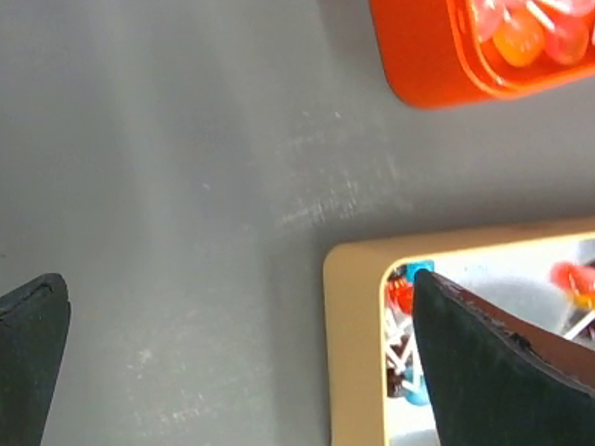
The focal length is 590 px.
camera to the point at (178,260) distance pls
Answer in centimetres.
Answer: Approx. 24.0 cm
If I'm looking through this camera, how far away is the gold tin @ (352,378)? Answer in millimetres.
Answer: Approx. 245 mm
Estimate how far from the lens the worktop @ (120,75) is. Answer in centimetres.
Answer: Approx. 22.5 cm
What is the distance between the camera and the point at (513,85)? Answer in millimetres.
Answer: Approx. 221 mm
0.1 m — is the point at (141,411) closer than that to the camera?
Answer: No
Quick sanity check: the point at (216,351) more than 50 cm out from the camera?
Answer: No
